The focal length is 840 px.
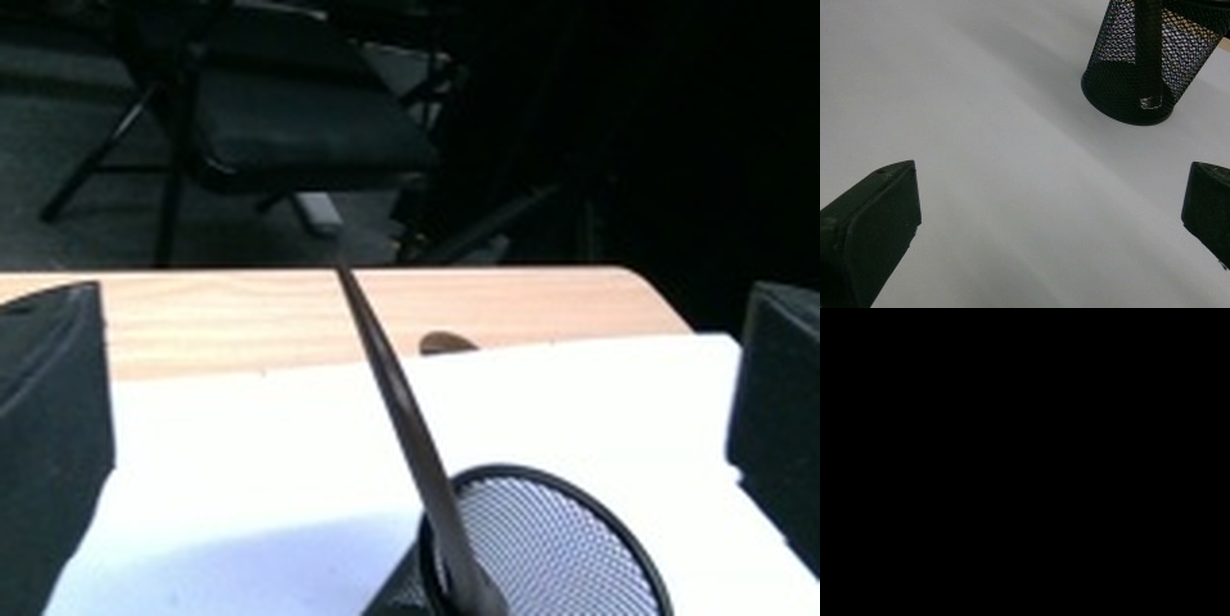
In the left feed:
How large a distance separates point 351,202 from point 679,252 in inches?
27.13

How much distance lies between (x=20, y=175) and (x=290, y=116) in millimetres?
632

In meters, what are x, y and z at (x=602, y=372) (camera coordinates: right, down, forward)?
(0.123, 0.041, 0.546)

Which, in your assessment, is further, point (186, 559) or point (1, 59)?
point (1, 59)

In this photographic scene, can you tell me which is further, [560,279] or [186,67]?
[186,67]

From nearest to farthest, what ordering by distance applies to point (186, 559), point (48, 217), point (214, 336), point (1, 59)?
point (186, 559) < point (214, 336) < point (48, 217) < point (1, 59)

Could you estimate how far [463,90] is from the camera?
4.115 feet

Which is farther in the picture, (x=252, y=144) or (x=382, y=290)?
(x=252, y=144)

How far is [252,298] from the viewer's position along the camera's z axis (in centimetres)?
48.7

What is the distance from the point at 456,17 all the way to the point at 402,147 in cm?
18.6

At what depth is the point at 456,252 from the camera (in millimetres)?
1553

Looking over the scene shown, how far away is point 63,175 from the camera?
4.886 ft

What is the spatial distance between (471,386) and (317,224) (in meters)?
1.193

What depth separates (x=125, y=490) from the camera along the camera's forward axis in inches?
13.26

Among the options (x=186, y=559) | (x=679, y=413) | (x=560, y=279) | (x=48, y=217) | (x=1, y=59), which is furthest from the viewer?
(x=1, y=59)

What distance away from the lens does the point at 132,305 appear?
1.453 ft

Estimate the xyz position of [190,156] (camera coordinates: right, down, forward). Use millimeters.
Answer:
(-268, -185, 1010)

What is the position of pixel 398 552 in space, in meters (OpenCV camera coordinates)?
(-0.006, 0.109, 0.371)

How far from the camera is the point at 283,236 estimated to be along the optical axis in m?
1.613

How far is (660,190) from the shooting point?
1487 millimetres

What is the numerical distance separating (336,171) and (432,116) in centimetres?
31.2

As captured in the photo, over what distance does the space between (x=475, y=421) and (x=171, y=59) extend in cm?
71.0

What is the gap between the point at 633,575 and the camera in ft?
0.941
